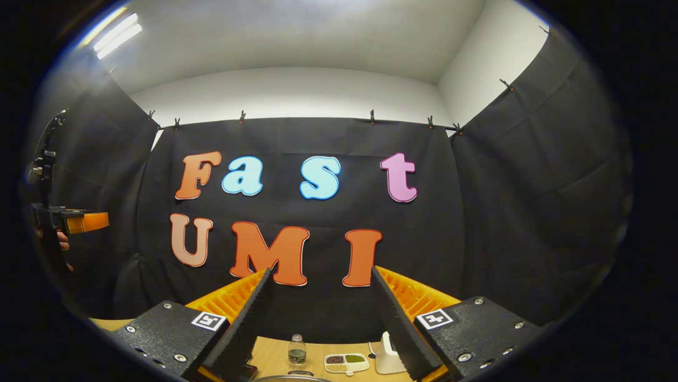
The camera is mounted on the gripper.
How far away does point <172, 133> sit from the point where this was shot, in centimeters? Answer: 71.5cm
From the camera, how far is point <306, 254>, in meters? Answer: 0.632m
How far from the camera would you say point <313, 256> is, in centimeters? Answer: 63.4cm
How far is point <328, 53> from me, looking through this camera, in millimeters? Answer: 1492mm
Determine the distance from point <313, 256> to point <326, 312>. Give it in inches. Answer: 9.9in
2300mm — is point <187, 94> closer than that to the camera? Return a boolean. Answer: True
